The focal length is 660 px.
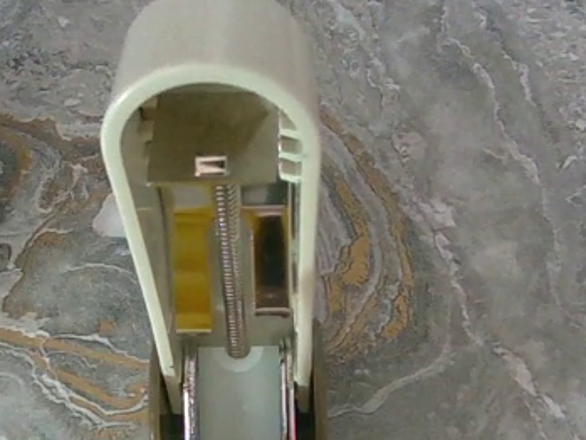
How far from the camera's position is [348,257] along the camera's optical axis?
0.129m

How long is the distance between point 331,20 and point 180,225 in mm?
77

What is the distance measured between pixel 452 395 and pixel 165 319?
0.202 ft

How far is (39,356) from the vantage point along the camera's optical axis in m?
0.122

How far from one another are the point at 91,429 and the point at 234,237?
0.058m

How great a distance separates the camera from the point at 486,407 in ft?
0.401

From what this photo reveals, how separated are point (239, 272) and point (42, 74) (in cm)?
7.6

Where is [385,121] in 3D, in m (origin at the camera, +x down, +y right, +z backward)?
(-0.020, 0.019, -0.137)

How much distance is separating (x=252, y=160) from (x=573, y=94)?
9.3cm

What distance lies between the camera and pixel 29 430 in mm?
118

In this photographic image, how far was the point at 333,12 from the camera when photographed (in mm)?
143

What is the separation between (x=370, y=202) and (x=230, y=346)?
46 millimetres

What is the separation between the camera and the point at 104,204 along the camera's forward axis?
130mm

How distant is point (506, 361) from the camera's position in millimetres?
125

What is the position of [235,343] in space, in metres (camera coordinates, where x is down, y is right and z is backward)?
(0.019, -0.009, -0.100)

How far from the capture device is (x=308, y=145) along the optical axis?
0.069 meters

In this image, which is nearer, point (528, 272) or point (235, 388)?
point (235, 388)

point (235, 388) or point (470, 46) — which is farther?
point (470, 46)

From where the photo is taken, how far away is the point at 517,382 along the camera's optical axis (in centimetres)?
12.4

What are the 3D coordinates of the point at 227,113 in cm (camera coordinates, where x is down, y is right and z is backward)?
(-1.2, -0.7, -7.2)

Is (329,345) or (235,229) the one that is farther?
(329,345)
